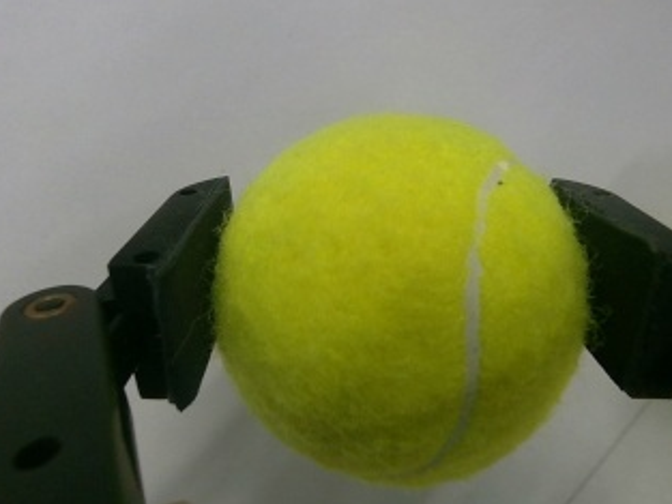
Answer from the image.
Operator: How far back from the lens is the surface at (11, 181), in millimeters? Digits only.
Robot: 159
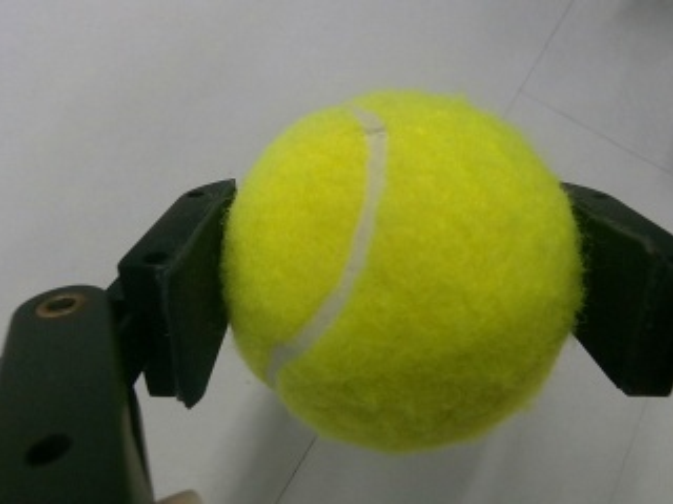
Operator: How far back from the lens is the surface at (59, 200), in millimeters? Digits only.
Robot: 169
